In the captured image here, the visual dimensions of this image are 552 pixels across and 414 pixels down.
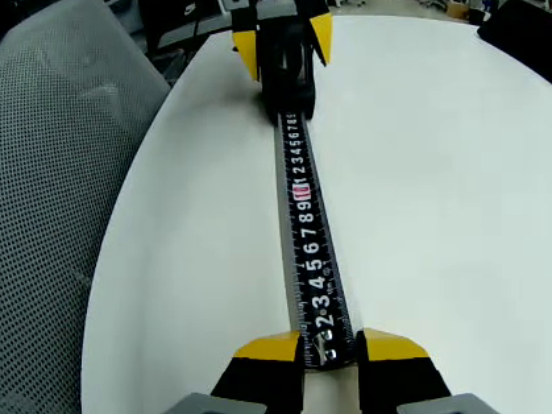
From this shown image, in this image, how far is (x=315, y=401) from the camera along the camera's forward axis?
0.348ft

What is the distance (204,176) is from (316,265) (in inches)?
4.66

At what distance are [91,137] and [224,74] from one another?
0.19 meters

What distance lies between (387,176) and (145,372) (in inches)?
7.86

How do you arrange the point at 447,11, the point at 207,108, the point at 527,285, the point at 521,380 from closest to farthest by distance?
the point at 521,380 < the point at 527,285 < the point at 207,108 < the point at 447,11

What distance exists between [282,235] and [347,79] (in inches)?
8.24

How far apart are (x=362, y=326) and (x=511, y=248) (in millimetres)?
110

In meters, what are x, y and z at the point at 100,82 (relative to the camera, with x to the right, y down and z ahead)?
(-0.200, -0.132, 0.243)

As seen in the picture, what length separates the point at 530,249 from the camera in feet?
0.41

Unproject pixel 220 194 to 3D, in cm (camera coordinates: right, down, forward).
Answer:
(-4.0, -0.9, 19.7)

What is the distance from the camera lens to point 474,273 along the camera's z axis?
0.13m

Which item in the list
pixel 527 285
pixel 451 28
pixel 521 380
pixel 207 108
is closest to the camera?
pixel 521 380

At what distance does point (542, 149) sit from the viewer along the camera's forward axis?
175 millimetres

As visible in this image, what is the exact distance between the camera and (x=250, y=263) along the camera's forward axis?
0.16 meters

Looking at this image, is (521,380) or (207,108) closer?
(521,380)

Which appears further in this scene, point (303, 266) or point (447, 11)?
point (447, 11)

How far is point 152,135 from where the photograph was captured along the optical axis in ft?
0.89

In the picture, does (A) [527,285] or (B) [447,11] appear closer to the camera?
(A) [527,285]

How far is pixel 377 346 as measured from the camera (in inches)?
3.42

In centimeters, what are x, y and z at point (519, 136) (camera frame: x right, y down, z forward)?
(23.5, -7.0, 19.0)

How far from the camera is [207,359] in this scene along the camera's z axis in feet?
0.42

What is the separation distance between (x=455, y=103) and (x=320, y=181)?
0.18 metres

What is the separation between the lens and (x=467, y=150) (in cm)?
18.8
